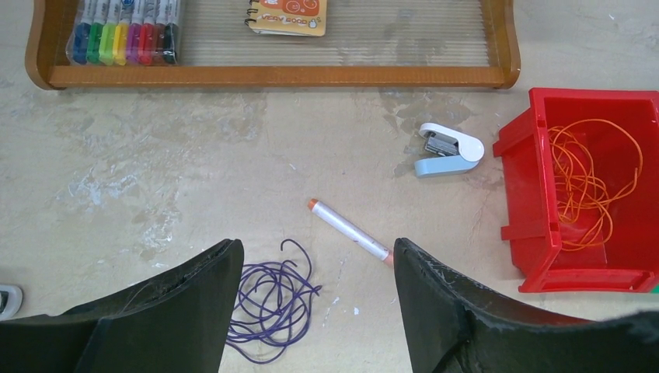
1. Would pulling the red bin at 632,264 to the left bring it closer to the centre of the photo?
yes
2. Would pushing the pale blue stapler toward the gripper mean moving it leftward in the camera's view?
yes
